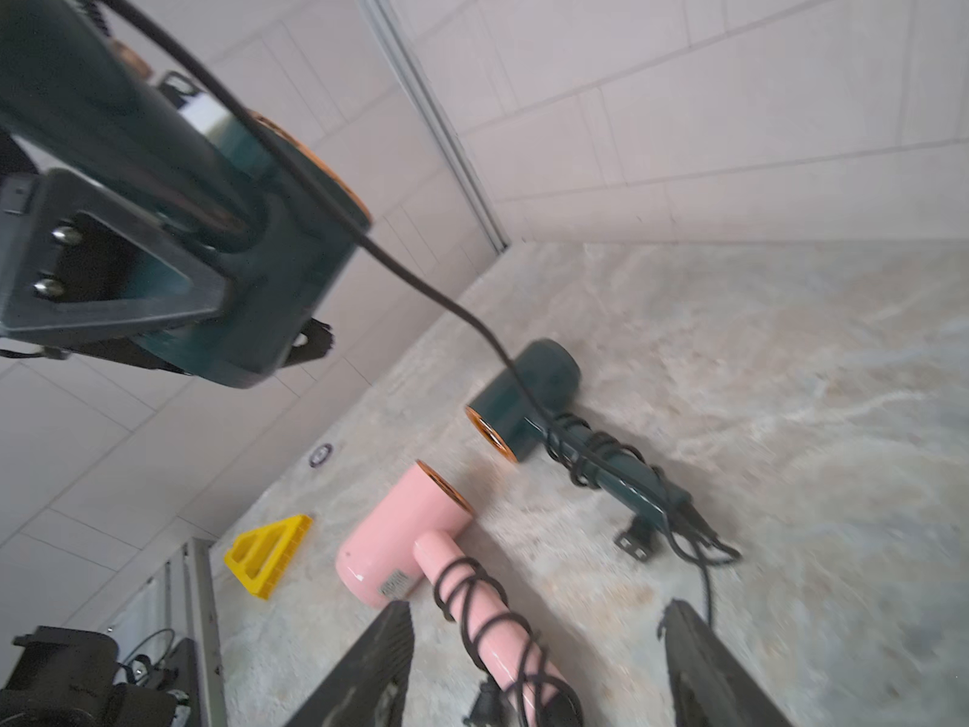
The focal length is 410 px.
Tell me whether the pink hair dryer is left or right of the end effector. Hmm, left.
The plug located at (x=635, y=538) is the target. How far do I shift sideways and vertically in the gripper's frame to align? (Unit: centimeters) Shift 7.2 cm right and 14.2 cm down.
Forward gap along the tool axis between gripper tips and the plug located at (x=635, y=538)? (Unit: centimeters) Around 16.1 cm forward.
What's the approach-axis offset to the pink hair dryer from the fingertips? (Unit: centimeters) I'd say 19.5 cm.
